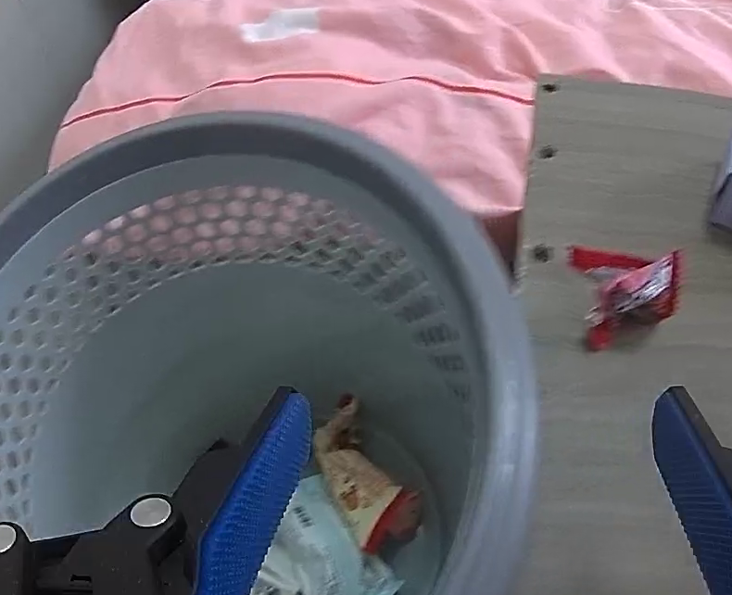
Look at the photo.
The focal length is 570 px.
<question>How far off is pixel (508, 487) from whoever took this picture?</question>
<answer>~138 millimeters</answer>
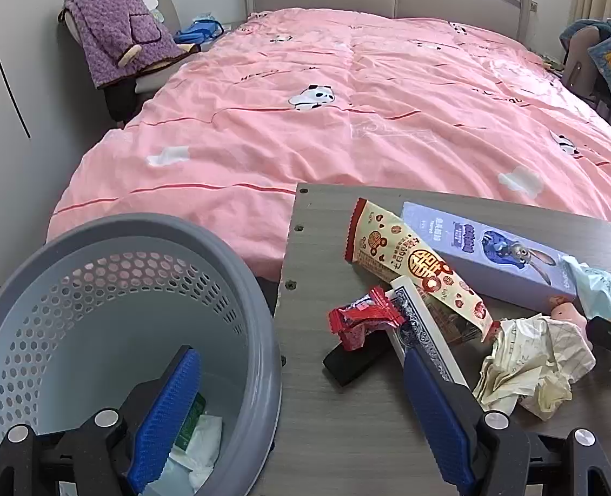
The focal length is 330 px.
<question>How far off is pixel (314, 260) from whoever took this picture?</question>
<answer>~251 millimeters</answer>
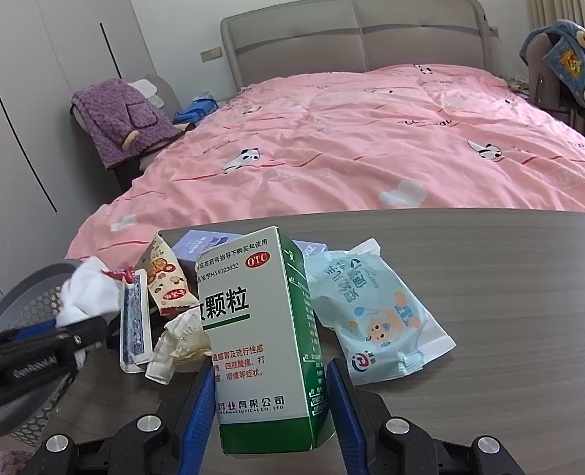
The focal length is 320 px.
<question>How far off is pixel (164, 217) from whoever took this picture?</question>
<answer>~587 millimeters</answer>
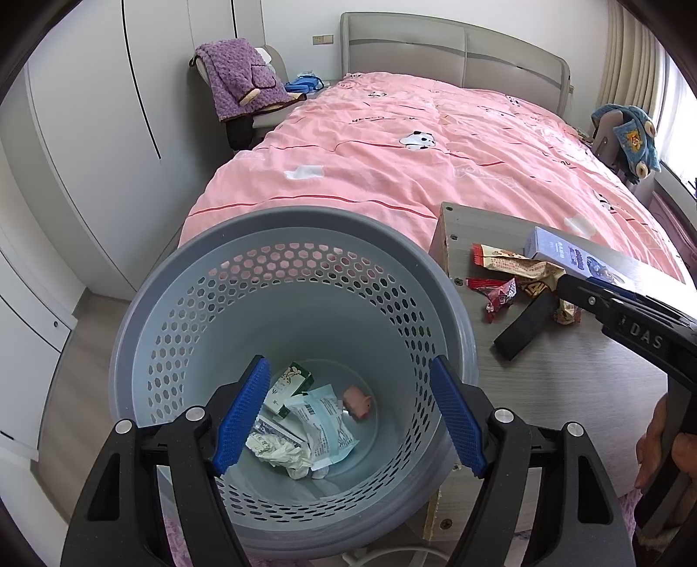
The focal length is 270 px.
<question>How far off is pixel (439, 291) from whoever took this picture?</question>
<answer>~174 millimeters</answer>
